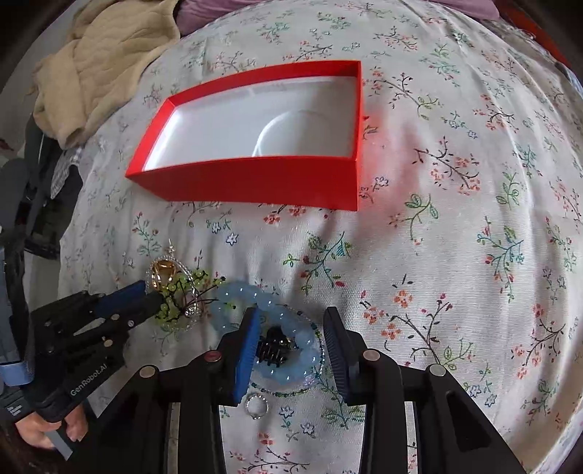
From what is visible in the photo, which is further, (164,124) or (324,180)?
(164,124)

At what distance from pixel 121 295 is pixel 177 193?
97 mm

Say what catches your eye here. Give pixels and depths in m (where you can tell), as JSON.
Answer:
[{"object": "beige blanket", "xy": [101, 62]}, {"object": "thin green beaded chain", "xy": [288, 392]}, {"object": "red box", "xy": [255, 179], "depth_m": 0.123}, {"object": "pale blue bead bracelet", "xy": [255, 294]}, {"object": "small black hair clip", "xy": [273, 346], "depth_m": 0.132}, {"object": "small silver ring", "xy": [256, 405]}]

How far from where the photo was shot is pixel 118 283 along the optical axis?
0.184 meters

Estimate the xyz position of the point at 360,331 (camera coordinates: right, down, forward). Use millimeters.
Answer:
(39, 43, 120)

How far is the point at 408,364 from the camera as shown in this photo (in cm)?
10.7

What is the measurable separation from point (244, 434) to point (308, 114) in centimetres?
22.5

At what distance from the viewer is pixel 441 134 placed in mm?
129

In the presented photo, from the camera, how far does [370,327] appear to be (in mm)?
119

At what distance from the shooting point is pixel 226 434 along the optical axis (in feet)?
0.410

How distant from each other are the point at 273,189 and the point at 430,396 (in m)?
0.131

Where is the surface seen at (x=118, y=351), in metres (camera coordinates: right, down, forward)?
(-0.107, 0.058, 0.097)

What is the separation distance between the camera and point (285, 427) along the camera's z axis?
0.118 m

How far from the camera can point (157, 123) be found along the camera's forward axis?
0.504ft

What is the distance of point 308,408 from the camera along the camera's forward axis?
0.118 m

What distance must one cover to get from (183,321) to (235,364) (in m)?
0.108

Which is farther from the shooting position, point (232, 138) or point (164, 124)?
point (164, 124)

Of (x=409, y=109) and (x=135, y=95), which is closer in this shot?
(x=409, y=109)
